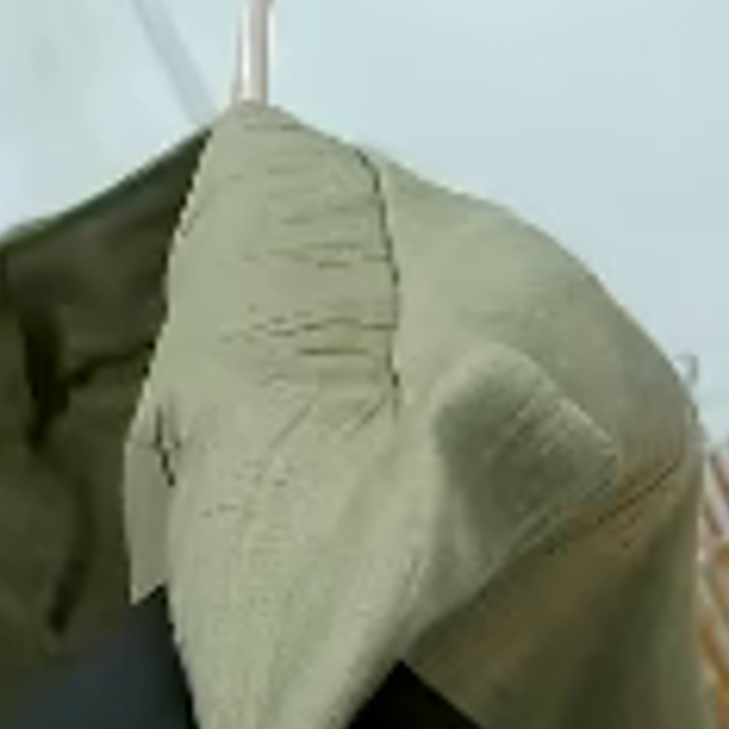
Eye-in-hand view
Depth of the spot at pixel (719, 376) from the viewer in m? 1.29 metres
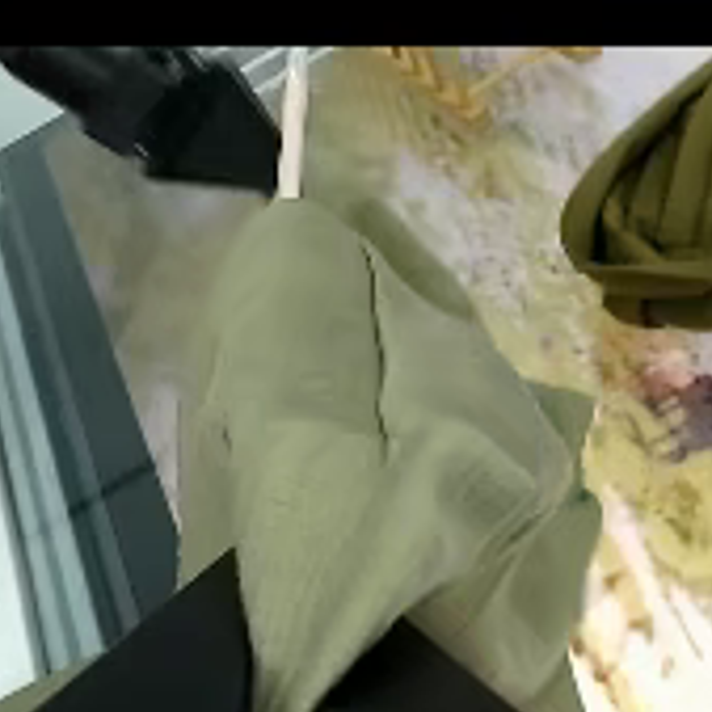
Depth of the spot at pixel (2, 469) from the viewer in m? 0.74 metres
